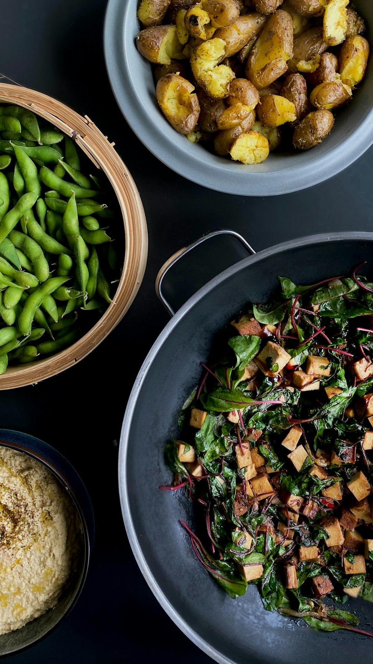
How far should the jaws open to grab the green soybean pod at 37,302?
Answer:
Just about 1.2 centimetres.
The roasted potato at 270,50: how wide?
Answer:
Roughly 2.8 centimetres.
Longest side of the roasted potato at 270,50 — how long?
Answer:
It's 6.0 centimetres long.
